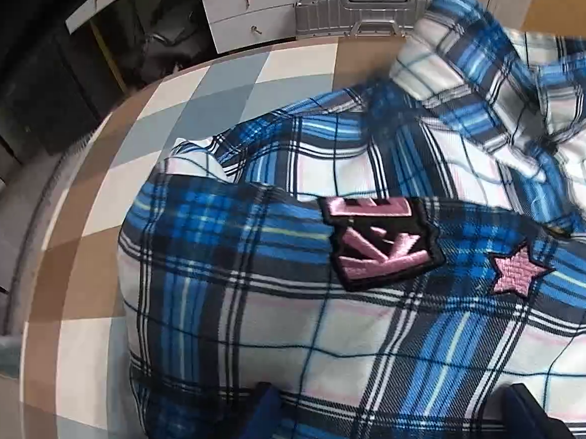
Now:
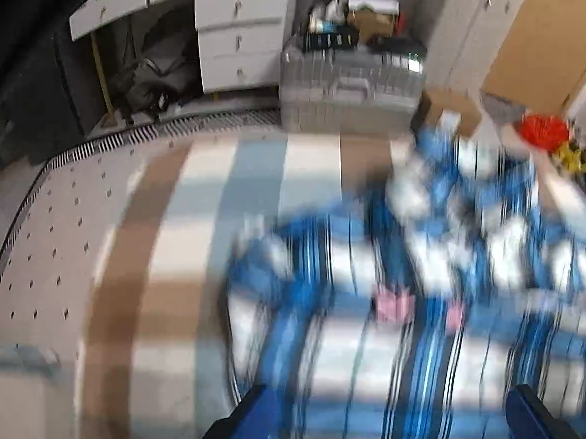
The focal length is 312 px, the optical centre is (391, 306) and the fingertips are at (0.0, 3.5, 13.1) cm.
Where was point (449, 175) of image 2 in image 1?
[491, 47]
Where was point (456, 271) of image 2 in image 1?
[516, 196]
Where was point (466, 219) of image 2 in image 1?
[525, 116]
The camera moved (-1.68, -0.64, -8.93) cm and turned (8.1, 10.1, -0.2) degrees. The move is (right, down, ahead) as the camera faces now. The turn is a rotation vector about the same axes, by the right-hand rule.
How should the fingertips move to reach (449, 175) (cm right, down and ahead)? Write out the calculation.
Match in image 1: (491, 47)
Lens distortion: too large to triangulate
Estimated depth ≈ 26.6 cm
Right of the camera ≈ 5.4 cm
Down from the camera ≈ -12.2 cm
From the fingertips = (right, down, depth) − fingertips = (5.4, -12.2, 26.6) − (0.0, 3.5, 13.1) = (5.4, -15.7, 13.5) cm
Between the fingers? no
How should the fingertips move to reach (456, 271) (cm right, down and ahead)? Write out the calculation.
Match in image 1: (516, 196)
Lens distortion: too large to triangulate
Estimated depth ≈ 22.0 cm
Right of the camera = (x − centre x) × depth / focal length = (456 − 391) × 22.0 / 312 = 4.6 cm
Down from the camera = (y − centre y) × depth / focal length = (271 − 306) × 22.0 / 312 = -2.5 cm
From the fingertips = (right, down, depth) − fingertips = (4.6, -2.5, 22.0) − (0.0, 3.5, 13.1) = (4.6, -6.0, 8.9) cm
Between the fingers? no
